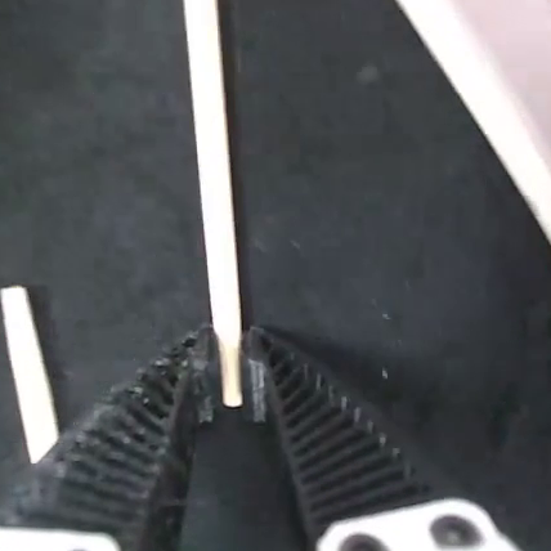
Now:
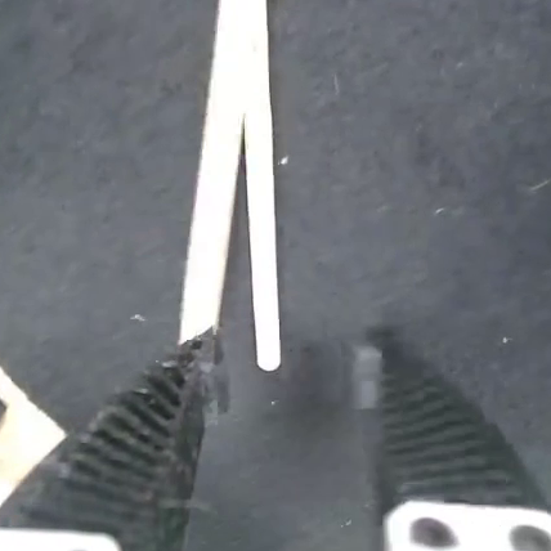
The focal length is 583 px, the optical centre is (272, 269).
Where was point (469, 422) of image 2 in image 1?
on the gripper
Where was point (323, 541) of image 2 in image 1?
out of view
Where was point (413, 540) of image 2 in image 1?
on the gripper
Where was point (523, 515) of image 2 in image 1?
on the gripper
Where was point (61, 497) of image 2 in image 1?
on the gripper
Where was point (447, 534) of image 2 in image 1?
on the gripper
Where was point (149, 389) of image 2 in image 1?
on the gripper
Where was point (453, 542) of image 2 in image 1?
on the gripper
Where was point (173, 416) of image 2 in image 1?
on the gripper
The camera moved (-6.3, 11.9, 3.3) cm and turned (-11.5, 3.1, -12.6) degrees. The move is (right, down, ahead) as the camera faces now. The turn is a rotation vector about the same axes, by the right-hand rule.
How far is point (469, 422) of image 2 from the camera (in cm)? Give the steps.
Match in image 1: it moves with the camera, so can't triangulate
Depth by eye: about 9.8 cm
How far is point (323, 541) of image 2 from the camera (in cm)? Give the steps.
Match in image 1: out of view, so can't triangulate
Depth by eye: about 17.9 cm
